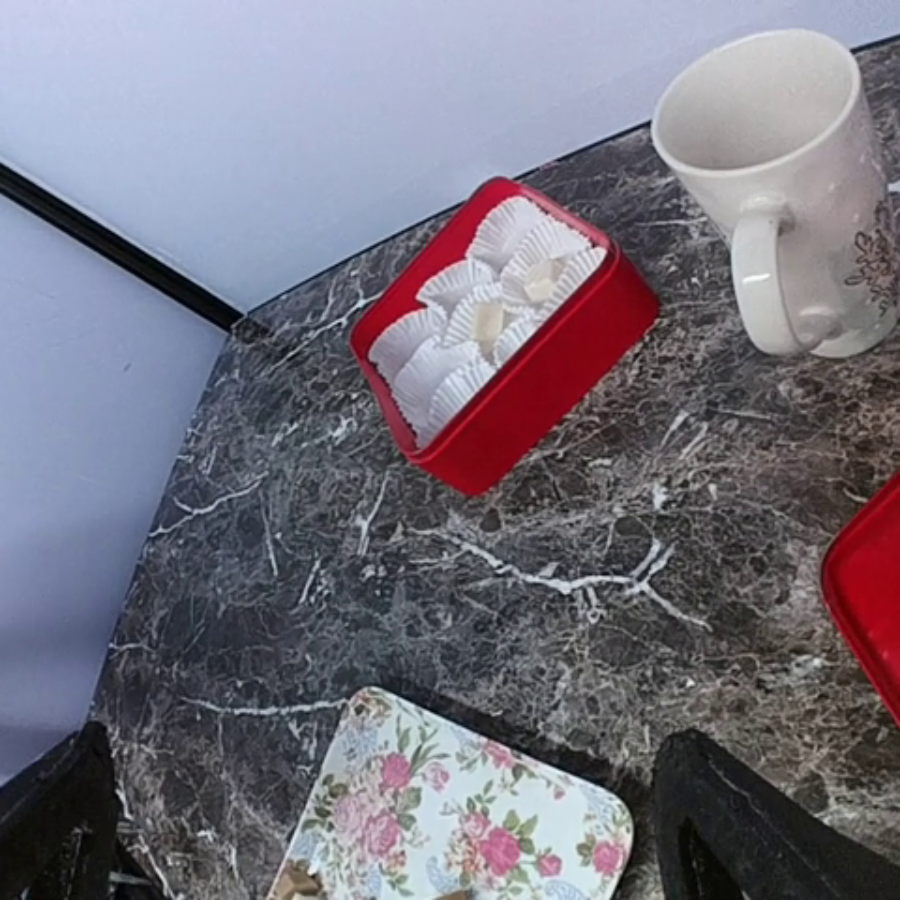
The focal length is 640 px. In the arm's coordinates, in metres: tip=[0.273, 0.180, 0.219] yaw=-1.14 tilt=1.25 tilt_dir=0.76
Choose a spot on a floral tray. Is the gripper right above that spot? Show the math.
Floral tray: pixel (422, 810)
Going straight down, the gripper lands at: (740, 802)
Gap right in the image ≈ -0.178 m
Gap up in the image ≈ 0.026 m
Image right, in the arm's axes = (cos(yaw), sin(yaw)) = (cos(-1.14), sin(-1.14)) = (0.418, -0.909)
Image up, in the arm's axes = (-sin(yaw), cos(yaw)) = (0.909, 0.418)
Move = gap right × image right + gap up × image up = -0.178 × (0.418, -0.909) + 0.026 × (0.909, 0.418) = (-0.051, 0.173) m
New position = tip + move = (0.273, 0.180) + (-0.051, 0.173) = (0.222, 0.353) m
Distance to move = √((-0.051)² + 0.173²) = 0.180 m
Lined up (within 0.02 m)? 0.180 ≥ 0.02, so no
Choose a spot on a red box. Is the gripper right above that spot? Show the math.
Red box: pixel (606, 317)
Going straight down, the gripper lands at: (740, 802)
Gap right in the image ≈ 0.007 m (measured parallel to the ground, though from here the point appears left of the landing spot)
Gap up in the image ≈ 0.263 m
Image right, in the arm's axes = (cos(yaw), sin(yaw)) = (cos(-1.14), sin(-1.14)) = (0.418, -0.909)
Image up, in the arm's axes = (-sin(yaw), cos(yaw)) = (0.909, 0.418)
Move = gap right × image right + gap up × image up = 0.007 × (0.418, -0.909) + 0.263 × (0.909, 0.418) = (0.242, 0.104) m
New position = tip + move = (0.273, 0.180) + (0.242, 0.104) = (0.515, 0.284) m
Distance to move = √(0.242² + 0.104²) = 0.263 m
Lined up (within 0.02 m)? 0.263 ≥ 0.02, so no
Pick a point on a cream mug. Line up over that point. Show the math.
Cream mug: pixel (764, 130)
Going straight down, the gripper lands at: (740, 802)
Gap right in the image ≈ 0.134 m
Gap up in the image ≈ 0.242 m
Image right, in the arm's axes = (cos(yaw), sin(yaw)) = (cos(-1.14), sin(-1.14)) = (0.418, -0.909)
Image up, in the arm's axes = (-sin(yaw), cos(yaw)) = (0.909, 0.418)
Move = gap right × image right + gap up × image up = 0.134 × (0.418, -0.909) + 0.242 × (0.909, 0.418) = (0.276, -0.021) m
New position = tip + move = (0.273, 0.180) + (0.276, -0.021) = (0.549, 0.159) m
Distance to move = √(0.276² + (-0.021)²) = 0.277 m
Already lined up (within 0.02 m)? 0.277 ≥ 0.02, so no
